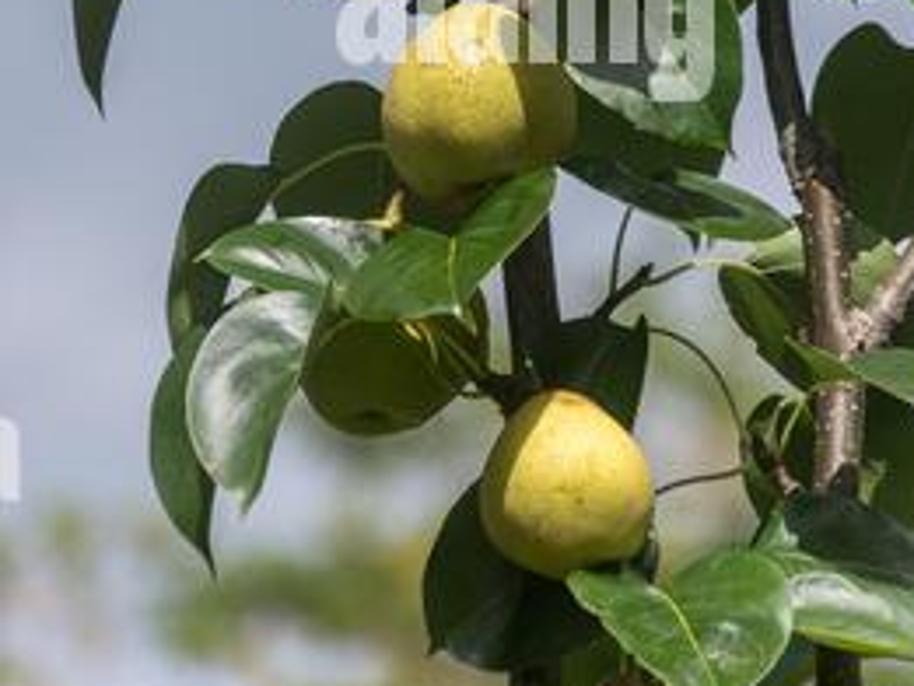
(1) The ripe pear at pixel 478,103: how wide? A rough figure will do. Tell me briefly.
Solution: My estimate is 7 centimetres.
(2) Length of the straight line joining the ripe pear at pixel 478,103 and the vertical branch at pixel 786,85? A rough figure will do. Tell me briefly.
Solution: Just about 18 centimetres.
